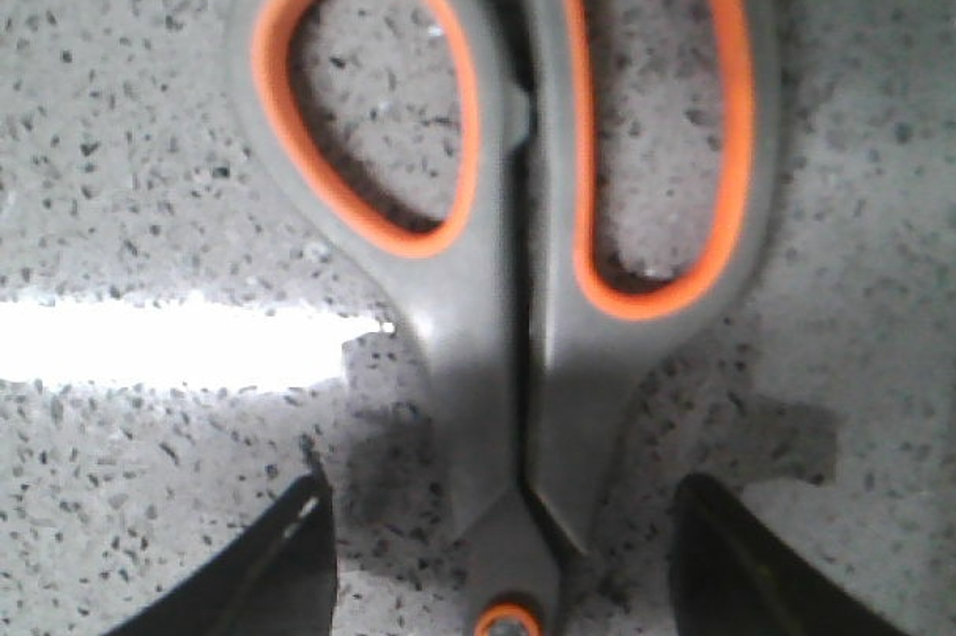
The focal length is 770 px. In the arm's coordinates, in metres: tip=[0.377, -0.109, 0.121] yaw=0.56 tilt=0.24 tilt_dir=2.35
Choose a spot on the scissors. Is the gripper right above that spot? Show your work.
Scissors: pixel (537, 369)
Going straight down, the gripper lands at: (515, 517)
Error right in the picture: about 0.005 m
Error up in the picture: about 0.024 m
Picture right, in the arm's axes = (cos(yaw), sin(yaw)) = (cos(0.56), sin(0.56)) = (0.847, 0.531)
Picture up, in the arm's axes = (-sin(yaw), cos(yaw)) = (-0.531, 0.847)
Move = error right * picture right + error up * picture up = 0.005 * (0.847, 0.531) + 0.024 * (-0.531, 0.847) = (-0.009, 0.023) m
New position = tip + move = (0.377, -0.109) + (-0.009, 0.023) = (0.368, -0.086) m
Length of the move = sqrt((-0.009)^2 + 0.023^2) = 0.025 m
Lined up (within 0.02 m)? 0.025 >= 0.02, so no
